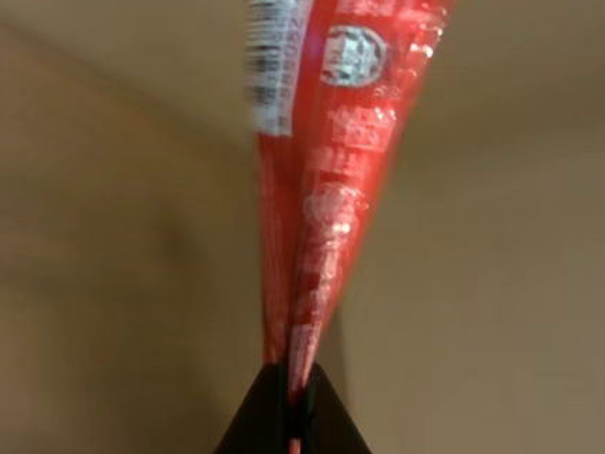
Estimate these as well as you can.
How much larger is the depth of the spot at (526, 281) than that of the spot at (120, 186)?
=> ~15.5cm
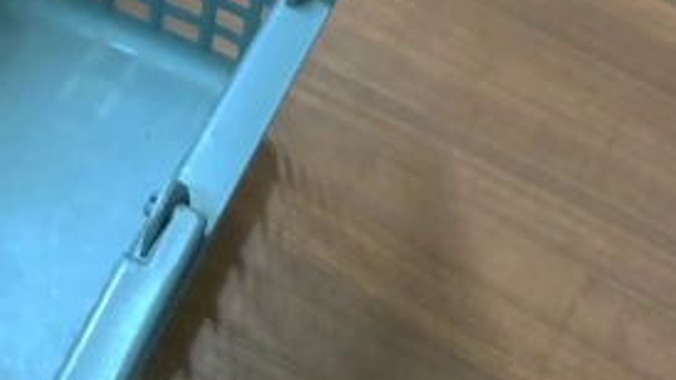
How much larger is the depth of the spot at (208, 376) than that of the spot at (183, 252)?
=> ~27.1cm
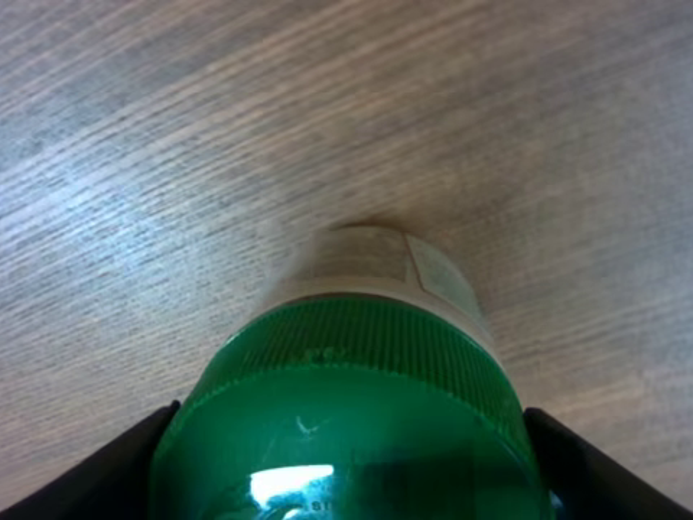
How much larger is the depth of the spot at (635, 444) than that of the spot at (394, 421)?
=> ~9.3cm
